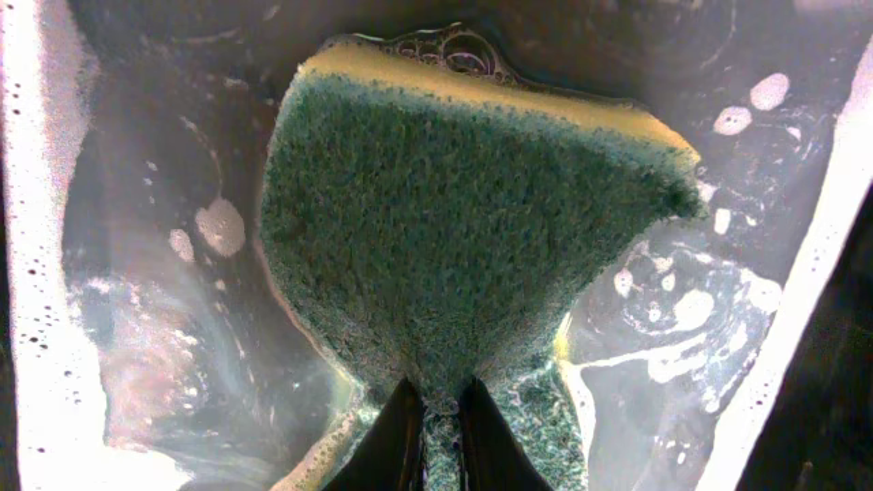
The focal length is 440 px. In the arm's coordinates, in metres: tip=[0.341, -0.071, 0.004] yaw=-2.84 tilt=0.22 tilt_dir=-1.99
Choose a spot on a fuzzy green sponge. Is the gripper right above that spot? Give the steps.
Fuzzy green sponge: pixel (461, 190)
Where the gripper would land: (435, 403)
Offset right in the picture ~ 0.003 m
Offset up in the picture ~ 0.047 m
Picture right, in the arm's axes = (cos(yaw), sin(yaw)) = (cos(-2.84), sin(-2.84)) = (-0.955, -0.297)
Picture up, in the arm's axes = (-sin(yaw), cos(yaw)) = (0.297, -0.955)
Move = offset right * picture right + offset up * picture up = 0.003 * (-0.955, -0.297) + 0.047 * (0.297, -0.955) = (0.011, -0.046) m
Target = tip + move = (0.341, -0.071) + (0.011, -0.046) = (0.352, -0.117) m
Distance to move = sqrt(0.011**2 + (-0.046)**2) = 0.047 m
Lined up (within 0.02 m)? 0.047 >= 0.02, so no
